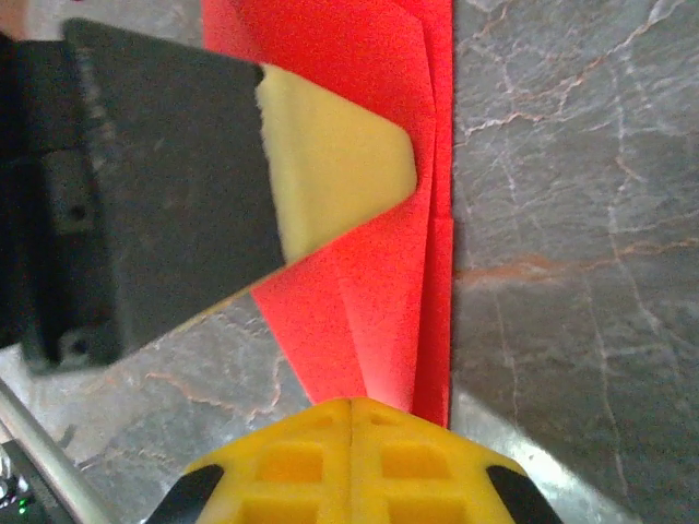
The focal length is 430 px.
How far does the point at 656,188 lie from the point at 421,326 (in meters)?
0.06

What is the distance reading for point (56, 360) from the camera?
7.9cm

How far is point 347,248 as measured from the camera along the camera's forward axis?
11.6 cm

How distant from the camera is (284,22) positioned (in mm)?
125

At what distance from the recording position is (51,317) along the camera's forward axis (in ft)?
0.26

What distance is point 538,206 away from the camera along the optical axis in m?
0.09

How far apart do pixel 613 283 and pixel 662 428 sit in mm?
28

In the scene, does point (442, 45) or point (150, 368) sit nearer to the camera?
point (442, 45)

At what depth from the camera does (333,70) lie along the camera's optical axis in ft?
0.38

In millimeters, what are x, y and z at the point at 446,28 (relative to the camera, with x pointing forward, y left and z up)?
(94, -20, 51)

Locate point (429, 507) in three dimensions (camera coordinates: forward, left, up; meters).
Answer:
(0.058, -0.010, -0.034)

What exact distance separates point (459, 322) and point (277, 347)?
6.7 centimetres

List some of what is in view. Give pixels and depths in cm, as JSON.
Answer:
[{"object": "folded paper", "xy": [366, 300], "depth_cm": 11.5}]

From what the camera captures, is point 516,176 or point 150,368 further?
point 150,368

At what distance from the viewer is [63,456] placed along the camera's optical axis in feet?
0.99

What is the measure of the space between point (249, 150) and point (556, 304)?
6.7 centimetres

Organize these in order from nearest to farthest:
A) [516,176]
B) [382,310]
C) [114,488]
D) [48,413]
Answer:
[516,176] → [382,310] → [114,488] → [48,413]

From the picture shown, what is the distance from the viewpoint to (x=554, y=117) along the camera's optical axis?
0.275 feet
